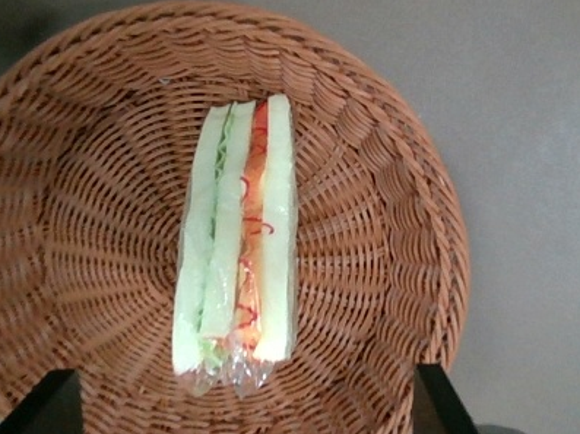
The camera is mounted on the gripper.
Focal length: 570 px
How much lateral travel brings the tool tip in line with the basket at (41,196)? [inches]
left by 6.3

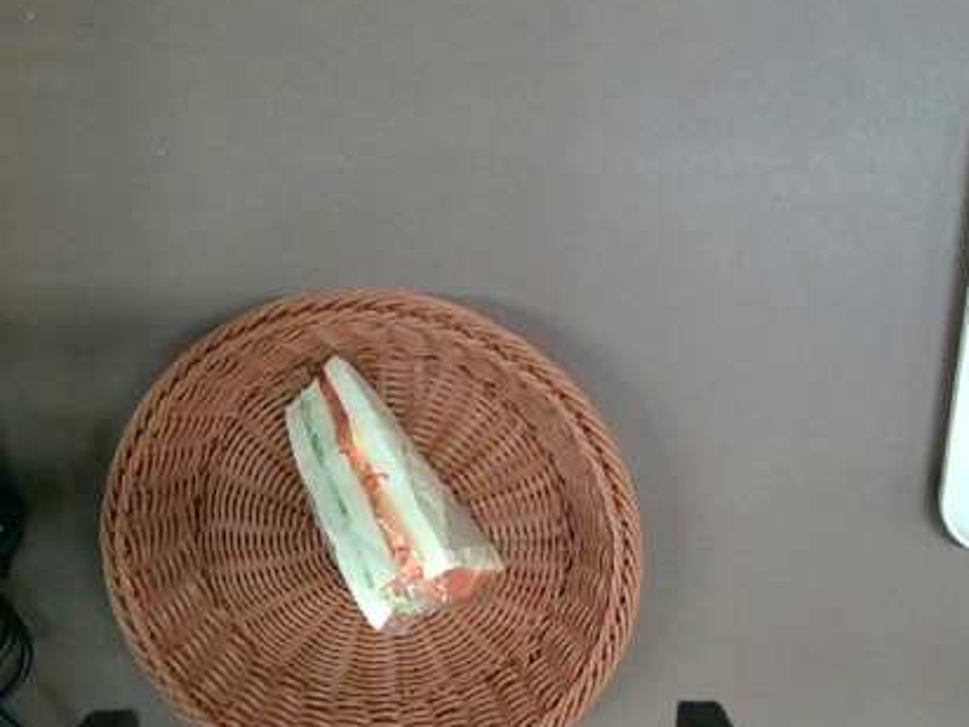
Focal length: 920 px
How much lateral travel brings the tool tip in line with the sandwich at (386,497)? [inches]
left by 2.2

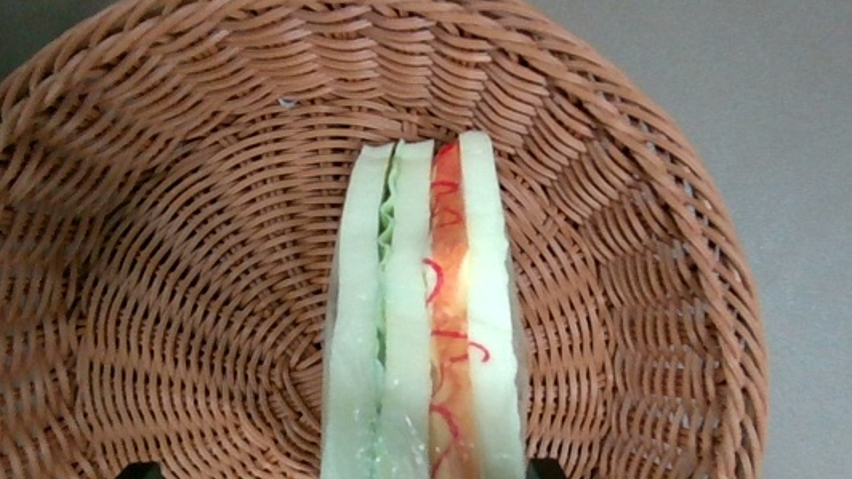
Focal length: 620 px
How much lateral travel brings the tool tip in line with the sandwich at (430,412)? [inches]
right by 0.5

